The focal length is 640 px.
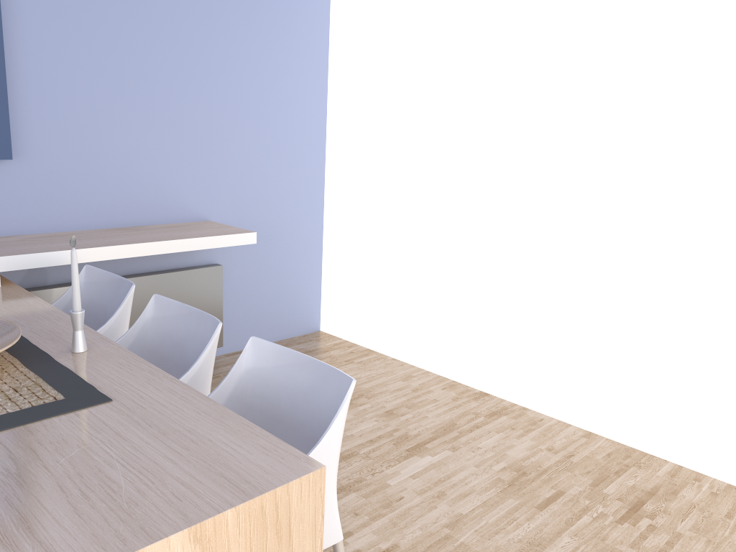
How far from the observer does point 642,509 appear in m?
2.50

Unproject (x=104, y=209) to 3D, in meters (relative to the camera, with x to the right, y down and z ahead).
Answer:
(-1.34, -0.34, 3.25)

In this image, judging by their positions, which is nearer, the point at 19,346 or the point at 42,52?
the point at 19,346

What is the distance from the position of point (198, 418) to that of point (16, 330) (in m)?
0.69

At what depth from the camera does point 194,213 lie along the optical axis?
11.9 feet

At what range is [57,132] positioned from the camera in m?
3.02

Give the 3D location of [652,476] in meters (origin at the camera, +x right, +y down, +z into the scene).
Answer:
(1.23, 0.86, 2.74)

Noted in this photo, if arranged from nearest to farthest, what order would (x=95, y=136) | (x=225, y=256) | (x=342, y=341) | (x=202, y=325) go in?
(x=202, y=325)
(x=95, y=136)
(x=225, y=256)
(x=342, y=341)

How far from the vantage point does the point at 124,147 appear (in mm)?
3260

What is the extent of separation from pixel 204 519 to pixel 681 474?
7.81 ft

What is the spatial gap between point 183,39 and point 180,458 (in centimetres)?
269

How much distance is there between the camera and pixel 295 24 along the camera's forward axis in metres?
3.86

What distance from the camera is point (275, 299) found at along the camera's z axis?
13.7 feet

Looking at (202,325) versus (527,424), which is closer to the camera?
(202,325)

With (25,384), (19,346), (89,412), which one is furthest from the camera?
(19,346)

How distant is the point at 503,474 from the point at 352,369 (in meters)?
1.31

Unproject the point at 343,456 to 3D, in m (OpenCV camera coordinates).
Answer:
(-0.11, 0.79, 2.79)

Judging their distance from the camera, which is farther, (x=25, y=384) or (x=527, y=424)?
(x=527, y=424)

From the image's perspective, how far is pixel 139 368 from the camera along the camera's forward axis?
1781mm

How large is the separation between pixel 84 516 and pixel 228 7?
3089mm

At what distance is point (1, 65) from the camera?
2.74 meters

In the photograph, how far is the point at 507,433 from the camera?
3.08m

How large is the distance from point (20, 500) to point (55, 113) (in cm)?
234
